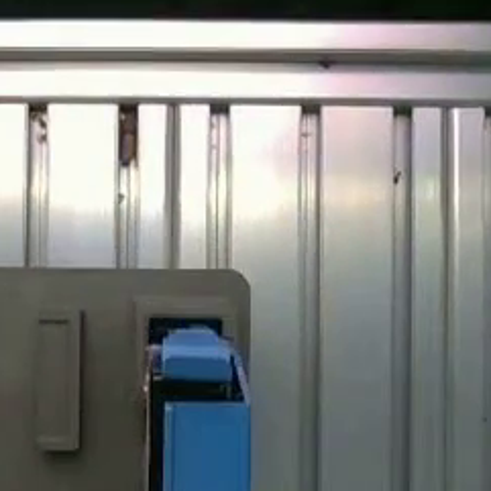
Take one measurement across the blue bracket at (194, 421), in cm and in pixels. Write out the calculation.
Real span: about 2.0 cm
Opposite edges: (163, 423), (249, 420)
Span in pixels = sqrt((249 - 163)^2 + (423 - 420)^2) = 86 px
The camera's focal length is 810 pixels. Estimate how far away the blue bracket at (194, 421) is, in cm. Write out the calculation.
Distance = focal length * real span / span in pixels = 810 * 2.0 / 86 = 18.8 cm
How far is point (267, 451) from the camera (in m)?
0.351
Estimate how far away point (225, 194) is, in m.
0.357
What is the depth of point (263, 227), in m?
0.354
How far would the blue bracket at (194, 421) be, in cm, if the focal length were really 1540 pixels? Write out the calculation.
Distance = focal length * real span / span in pixels = 1540 * 2.0 / 86 = 35.8 cm
